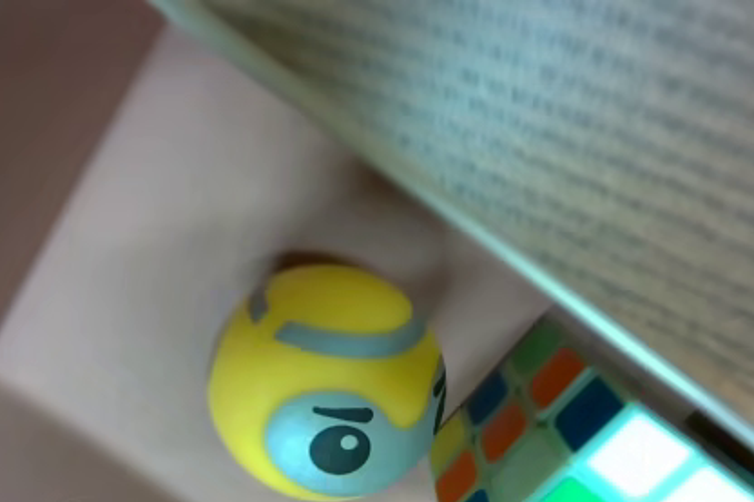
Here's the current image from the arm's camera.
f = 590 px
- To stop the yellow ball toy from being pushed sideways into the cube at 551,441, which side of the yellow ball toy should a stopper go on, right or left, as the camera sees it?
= right
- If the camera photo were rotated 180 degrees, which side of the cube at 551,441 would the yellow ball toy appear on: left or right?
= right
